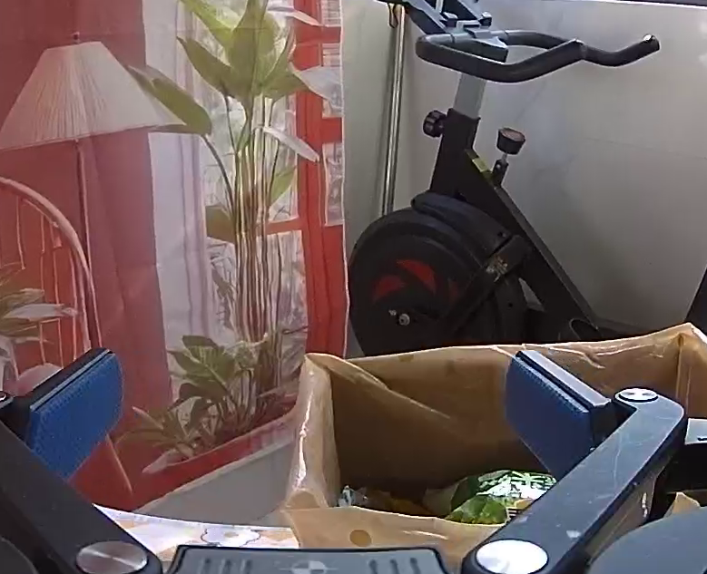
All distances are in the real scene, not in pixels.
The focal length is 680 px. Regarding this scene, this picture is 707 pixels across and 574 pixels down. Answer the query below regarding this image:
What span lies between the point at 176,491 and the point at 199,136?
1.892 ft

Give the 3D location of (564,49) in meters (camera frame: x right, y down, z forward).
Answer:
(0.304, -0.327, 0.884)

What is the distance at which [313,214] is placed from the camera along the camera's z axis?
3.734 ft

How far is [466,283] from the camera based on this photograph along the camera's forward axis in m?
1.343

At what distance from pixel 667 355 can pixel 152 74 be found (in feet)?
2.299

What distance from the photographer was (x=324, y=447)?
0.420m

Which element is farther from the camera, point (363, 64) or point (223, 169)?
point (363, 64)

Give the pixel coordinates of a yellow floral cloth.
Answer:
(233, 539)

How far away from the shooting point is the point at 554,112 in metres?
1.413

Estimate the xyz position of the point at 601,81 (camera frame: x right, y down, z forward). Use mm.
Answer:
(523, -414, 1302)

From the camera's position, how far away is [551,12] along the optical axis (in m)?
1.326

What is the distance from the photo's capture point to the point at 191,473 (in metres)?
1.082

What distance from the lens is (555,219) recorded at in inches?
58.63

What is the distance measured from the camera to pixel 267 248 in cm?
108.1

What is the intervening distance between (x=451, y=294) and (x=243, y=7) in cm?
72.0

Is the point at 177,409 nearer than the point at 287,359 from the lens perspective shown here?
Yes

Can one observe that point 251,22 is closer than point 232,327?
Yes

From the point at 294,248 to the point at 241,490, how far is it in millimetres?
451
